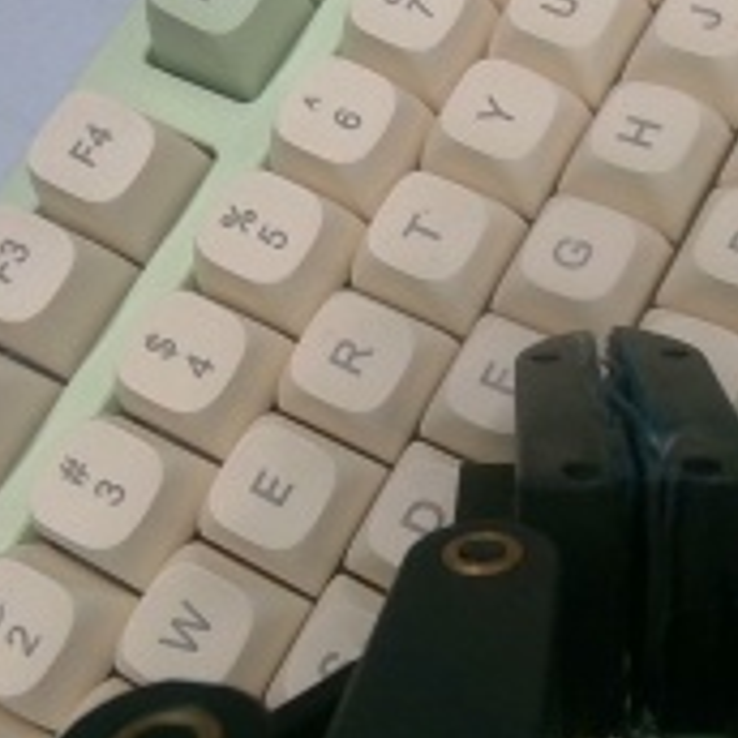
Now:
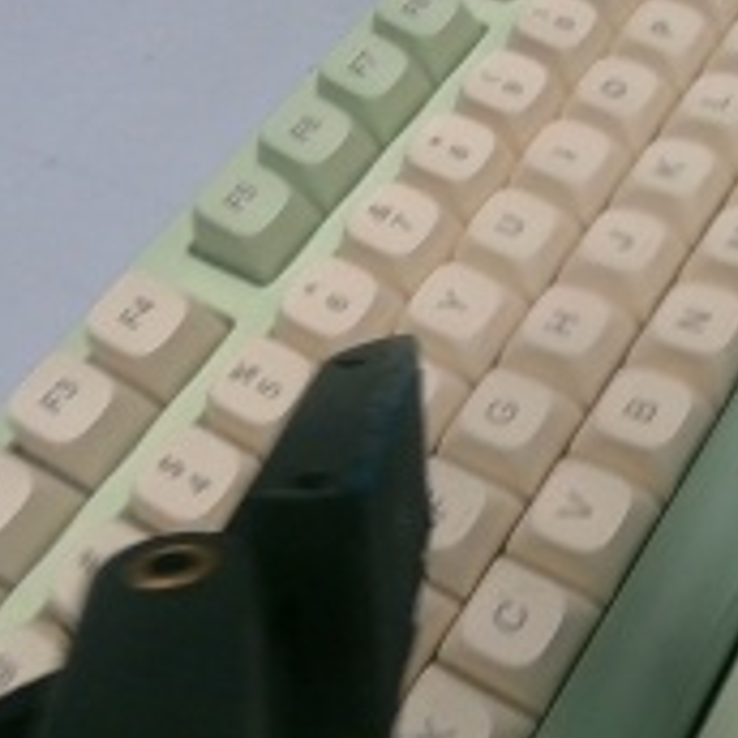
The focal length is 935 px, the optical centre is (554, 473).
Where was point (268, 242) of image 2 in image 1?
[248, 41]
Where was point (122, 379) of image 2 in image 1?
[84, 233]
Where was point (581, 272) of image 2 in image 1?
[656, 62]
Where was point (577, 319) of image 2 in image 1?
[658, 126]
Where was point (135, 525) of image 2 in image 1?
[124, 421]
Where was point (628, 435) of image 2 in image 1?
[737, 275]
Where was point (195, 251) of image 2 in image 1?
[155, 58]
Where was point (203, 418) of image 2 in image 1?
[193, 279]
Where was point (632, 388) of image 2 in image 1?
[737, 214]
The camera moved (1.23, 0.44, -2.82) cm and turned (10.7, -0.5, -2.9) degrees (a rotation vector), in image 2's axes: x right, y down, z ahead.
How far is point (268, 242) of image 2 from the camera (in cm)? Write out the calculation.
Match in image 1: (248, 41)
Lens distortion: small
Without the rotation = (248, 41) rotated by (-10.7, 0.5, 2.9) degrees = (293, 226)
Disparity in x = 293 - 268 = 25 px
Pixels from centre = 293 - 554 = -261 px
Depth = (focal length × move right - pixels from centre × move ahead) / disparity = (935 × 1.23 - (-261) × (-2.82)) / 25 = (1150.05 - 736.02) / 25 = 414.03 / 25 = 16.6 cm
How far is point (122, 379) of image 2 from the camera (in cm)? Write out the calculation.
Match in image 1: (84, 233)
Lens distortion: small
Without the rotation = (84, 233) rotated by (-10.7, 0.5, 2.9) degrees = (117, 391)
Disparity in y = 391 - 379 = 12 px
Pixels from centre = 391 - 473 = -82 px
Depth = (focal length × move down - pixels from centre × move ahead) / disparity = (935 × 0.44 - (-82) × (-2.82)) / 12 = (411.4 - 231.24) / 12 = 180.16 / 12 = 15.0 cm
